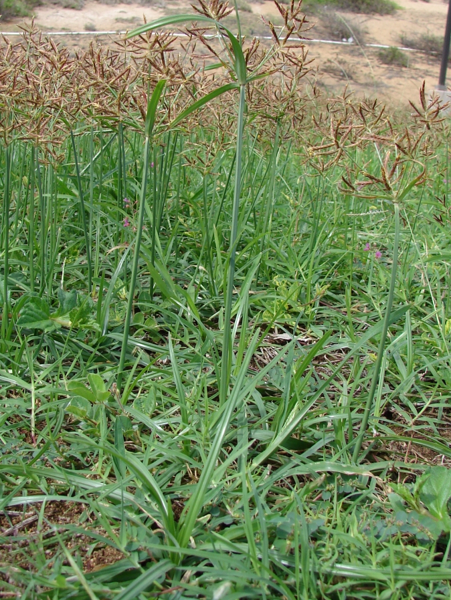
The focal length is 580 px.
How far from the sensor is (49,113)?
1.70 metres

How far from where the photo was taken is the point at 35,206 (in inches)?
87.5

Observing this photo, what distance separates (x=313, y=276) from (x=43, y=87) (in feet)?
3.80

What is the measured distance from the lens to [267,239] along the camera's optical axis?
7.03 feet

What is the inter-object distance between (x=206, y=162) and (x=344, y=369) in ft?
2.88

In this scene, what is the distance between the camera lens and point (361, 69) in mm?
13709

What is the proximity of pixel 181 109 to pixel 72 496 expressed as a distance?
1289 millimetres

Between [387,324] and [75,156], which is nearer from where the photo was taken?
[387,324]

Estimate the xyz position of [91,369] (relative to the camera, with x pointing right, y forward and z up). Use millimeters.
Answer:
(-382, 1655, -196)

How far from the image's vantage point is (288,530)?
1190mm

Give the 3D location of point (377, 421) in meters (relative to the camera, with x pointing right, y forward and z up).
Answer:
(0.40, 1.60, -0.32)

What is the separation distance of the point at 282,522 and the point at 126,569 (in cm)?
31

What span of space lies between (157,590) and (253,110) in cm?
156

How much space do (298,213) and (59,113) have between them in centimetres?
112

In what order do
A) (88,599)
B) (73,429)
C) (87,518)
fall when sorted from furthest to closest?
(73,429) > (87,518) > (88,599)

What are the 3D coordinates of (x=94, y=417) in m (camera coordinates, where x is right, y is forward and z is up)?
(-0.32, 1.45, -0.29)

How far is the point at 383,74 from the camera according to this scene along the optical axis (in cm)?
1454

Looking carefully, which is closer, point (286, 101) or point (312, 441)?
point (312, 441)

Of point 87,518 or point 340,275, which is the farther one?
point 340,275

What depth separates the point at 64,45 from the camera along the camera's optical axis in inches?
80.7

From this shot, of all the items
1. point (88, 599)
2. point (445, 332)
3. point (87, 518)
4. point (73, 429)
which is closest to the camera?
point (88, 599)

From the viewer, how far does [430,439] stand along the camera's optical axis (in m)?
1.59

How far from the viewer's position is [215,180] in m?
2.41
